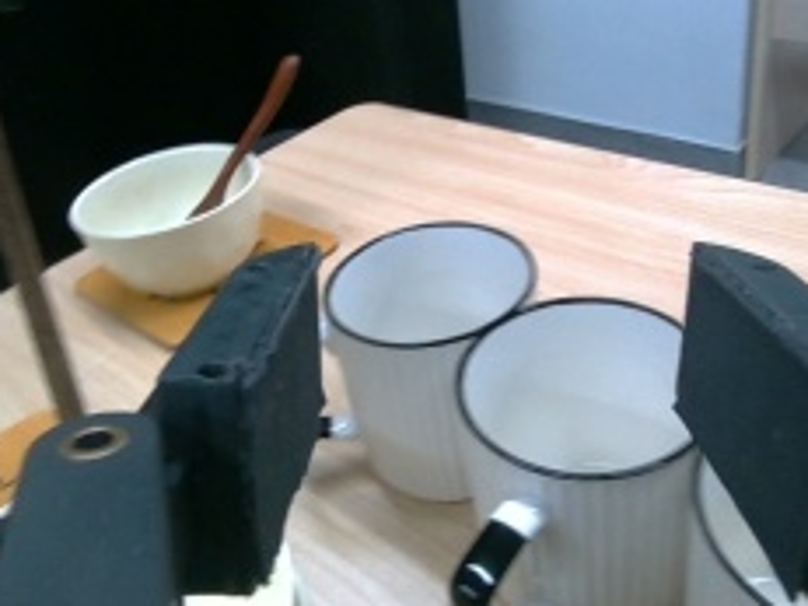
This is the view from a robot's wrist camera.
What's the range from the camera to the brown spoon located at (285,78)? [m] Approximately 0.532m.
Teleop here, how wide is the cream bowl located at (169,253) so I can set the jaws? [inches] 4.7in
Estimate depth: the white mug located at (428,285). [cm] 35.6cm, roughly.
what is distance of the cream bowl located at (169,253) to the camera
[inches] I'd say 17.8in.
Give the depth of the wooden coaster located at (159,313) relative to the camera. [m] Its depth is about 0.486m.
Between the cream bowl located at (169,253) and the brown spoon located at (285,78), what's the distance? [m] 0.155m
